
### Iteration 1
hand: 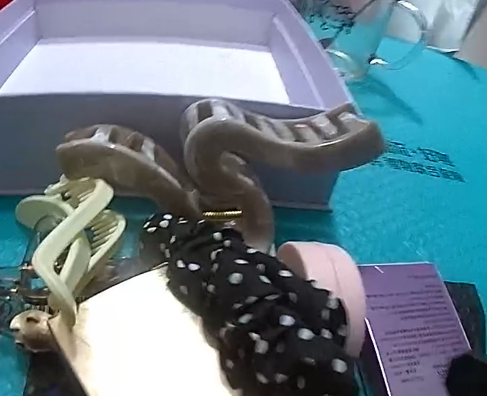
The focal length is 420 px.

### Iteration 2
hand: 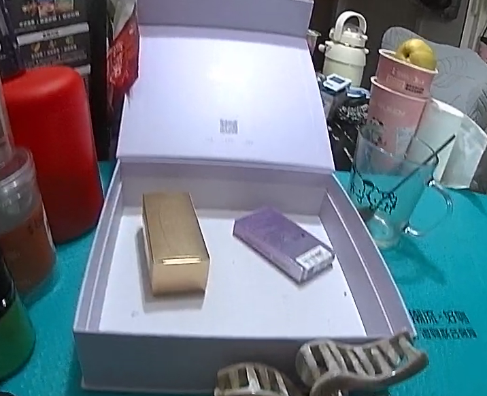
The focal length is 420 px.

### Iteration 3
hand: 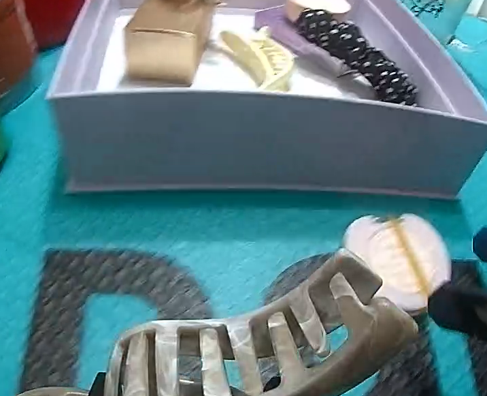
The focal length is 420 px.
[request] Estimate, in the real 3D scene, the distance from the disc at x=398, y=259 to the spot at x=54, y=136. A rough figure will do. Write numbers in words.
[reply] Twenty centimetres
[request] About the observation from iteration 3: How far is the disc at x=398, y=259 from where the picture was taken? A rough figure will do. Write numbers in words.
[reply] Eighteen centimetres
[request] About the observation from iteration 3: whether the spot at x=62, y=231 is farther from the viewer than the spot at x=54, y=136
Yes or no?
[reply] No
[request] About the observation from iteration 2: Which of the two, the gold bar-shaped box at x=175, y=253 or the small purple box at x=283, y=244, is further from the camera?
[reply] The small purple box
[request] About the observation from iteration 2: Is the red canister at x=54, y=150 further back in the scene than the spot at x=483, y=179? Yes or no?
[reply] No
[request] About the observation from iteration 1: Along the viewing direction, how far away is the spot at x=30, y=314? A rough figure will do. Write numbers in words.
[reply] Twelve centimetres
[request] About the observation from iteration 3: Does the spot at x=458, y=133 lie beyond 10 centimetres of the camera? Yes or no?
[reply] Yes
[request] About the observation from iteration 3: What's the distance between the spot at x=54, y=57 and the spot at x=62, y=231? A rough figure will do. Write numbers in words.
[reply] Seventeen centimetres
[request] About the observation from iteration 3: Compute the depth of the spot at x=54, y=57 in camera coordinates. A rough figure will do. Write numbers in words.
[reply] Twenty-eight centimetres
